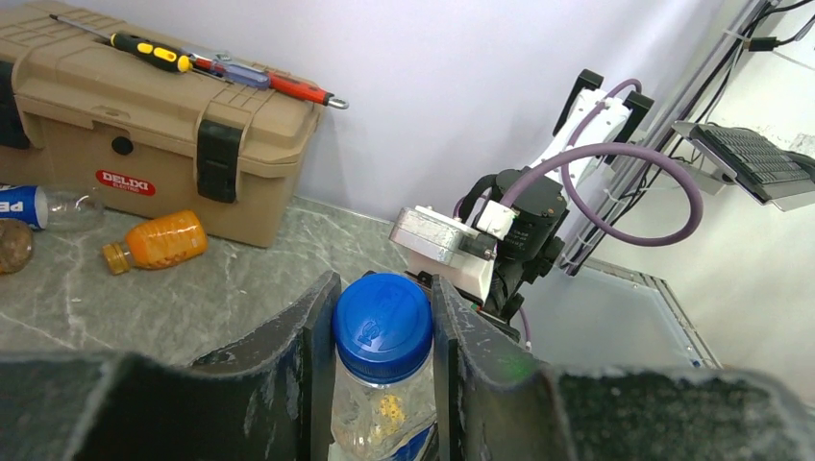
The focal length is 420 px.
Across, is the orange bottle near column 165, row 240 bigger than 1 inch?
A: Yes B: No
A: Yes
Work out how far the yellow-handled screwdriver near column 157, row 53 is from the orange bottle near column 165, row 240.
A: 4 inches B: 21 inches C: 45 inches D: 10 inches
D: 10 inches
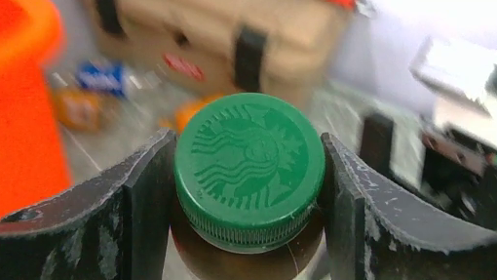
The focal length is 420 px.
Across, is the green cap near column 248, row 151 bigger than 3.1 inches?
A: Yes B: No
B: No
